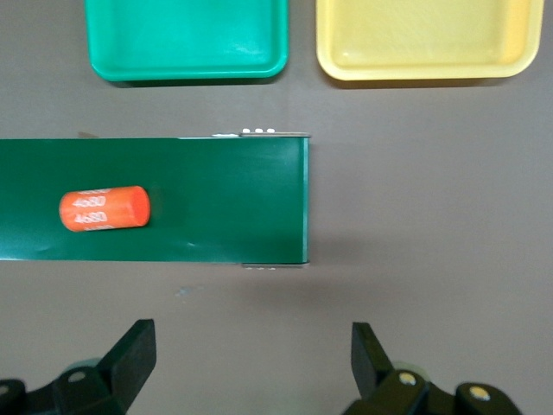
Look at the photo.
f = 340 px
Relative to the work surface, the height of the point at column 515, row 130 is 0.0 cm.
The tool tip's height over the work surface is 30.8 cm.
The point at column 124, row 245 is 7.3 cm above the work surface.
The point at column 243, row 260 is 7.2 cm above the work surface.
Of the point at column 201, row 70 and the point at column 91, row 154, the point at column 201, row 70 is lower.
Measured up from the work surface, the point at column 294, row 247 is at 6.8 cm.
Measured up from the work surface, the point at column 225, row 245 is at 7.1 cm.
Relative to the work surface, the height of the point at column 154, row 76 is 2.3 cm.
